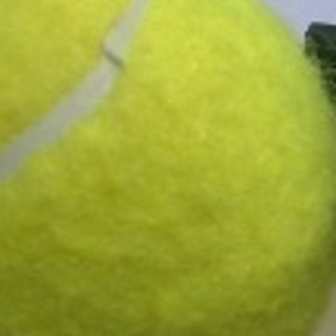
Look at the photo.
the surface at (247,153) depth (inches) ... 3.1
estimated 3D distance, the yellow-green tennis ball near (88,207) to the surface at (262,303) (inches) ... 0.9
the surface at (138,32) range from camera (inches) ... 3.0
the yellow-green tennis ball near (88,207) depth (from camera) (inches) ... 2.9
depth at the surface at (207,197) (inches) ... 3.1
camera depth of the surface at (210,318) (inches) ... 3.2
